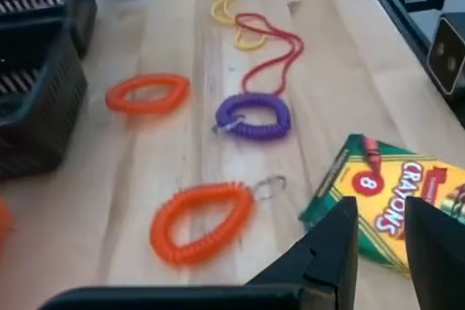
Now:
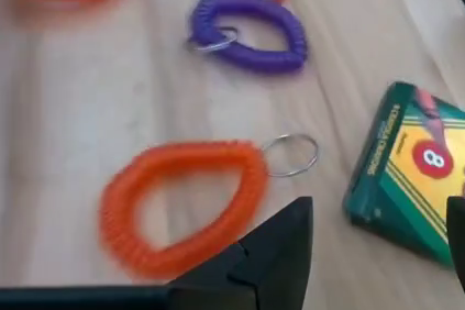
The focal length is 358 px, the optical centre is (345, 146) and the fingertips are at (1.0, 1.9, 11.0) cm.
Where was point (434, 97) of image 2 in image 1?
[378, 141]
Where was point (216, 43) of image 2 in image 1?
[227, 125]
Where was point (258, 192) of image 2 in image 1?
[246, 211]
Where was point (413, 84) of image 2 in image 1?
[362, 134]
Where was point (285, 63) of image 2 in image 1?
[272, 132]
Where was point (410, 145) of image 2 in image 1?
[351, 175]
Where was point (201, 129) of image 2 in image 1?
[218, 177]
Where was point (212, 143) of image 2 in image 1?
[219, 184]
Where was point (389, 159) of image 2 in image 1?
[333, 186]
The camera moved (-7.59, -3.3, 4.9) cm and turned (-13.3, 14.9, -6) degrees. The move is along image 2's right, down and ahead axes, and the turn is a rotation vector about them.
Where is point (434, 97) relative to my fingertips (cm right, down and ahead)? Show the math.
In image 1: (378, 141)
Lens distortion: small
Without the rotation = (378, 141) rotated by (13.3, -14.9, 6) degrees = (288, 54)
Disparity in x = 288 - 434 = -146 px
Pixels from centre = 288 - 345 = -57 px
Depth = (focal length · move right - pixels from centre · move ahead) / disparity = (358 · (-7.59) - (-57) · 4.9) / (-146) = (-2717.22 - (-279.3)) / (-146) = -2437.92 / (-146) = 16.7 cm
Right of the camera = (x - centre x) · depth / focal length = (434 - 345) · 16.7 / 358 = 4.2 cm
Down from the camera = (y - centre y) · depth / focal length = (97 - 146) · 16.7 / 358 = -2.3 cm
Offset = (right, down, depth) - fingertips = (4.2, -2.3, 16.7) - (1.0, 1.9, 11.0) = (3.2, -4.2, 5.7) cm
Between the fingers? no
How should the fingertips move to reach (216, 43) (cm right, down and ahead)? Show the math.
In image 1: (227, 125)
Lens distortion: small
Without the rotation = (227, 125) rotated by (13.3, -14.9, 6) degrees = (110, 9)
Disparity in x = 110 - 216 = -106 px
Pixels from centre = 110 - 345 = -235 px
Depth = (focal length · move right - pixels from centre · move ahead) / disparity = (358 · (-7.59) - (-235) · 4.9) / (-106) = (-2717.22 - (-1151.5)) / (-106) = -1565.72 / (-106) = 14.8 cm
Right of the camera = (x - centre x) · depth / focal length = (216 - 345) · 14.8 / 358 = -5.3 cm
Down from the camera = (y - centre y) · depth / focal length = (43 - 146) · 14.8 / 358 = -4.3 cm
Offset = (right, down, depth) - fingertips = (-5.3, -4.3, 14.8) - (1.0, 1.9, 11.0) = (-6.3, -6.2, 3.8) cm
Between the fingers? no
